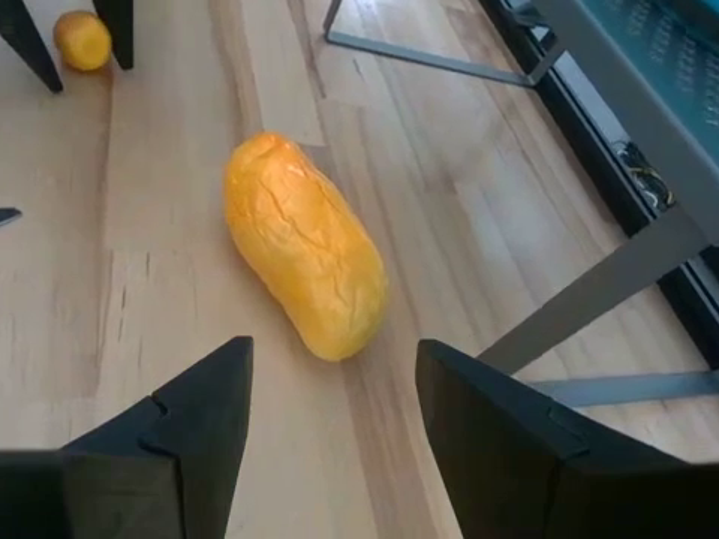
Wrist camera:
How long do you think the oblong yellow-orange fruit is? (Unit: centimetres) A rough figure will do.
11 cm
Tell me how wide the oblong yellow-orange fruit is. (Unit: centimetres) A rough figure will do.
5 cm
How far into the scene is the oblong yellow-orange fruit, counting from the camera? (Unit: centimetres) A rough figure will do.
21 cm
